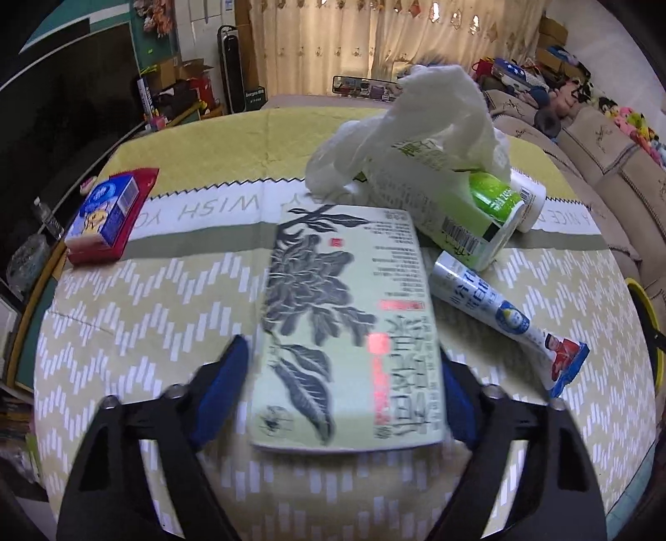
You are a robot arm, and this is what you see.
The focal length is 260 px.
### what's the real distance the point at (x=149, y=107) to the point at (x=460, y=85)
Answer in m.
1.872

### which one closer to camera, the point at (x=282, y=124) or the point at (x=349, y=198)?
point at (x=349, y=198)

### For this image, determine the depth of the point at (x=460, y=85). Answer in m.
0.079

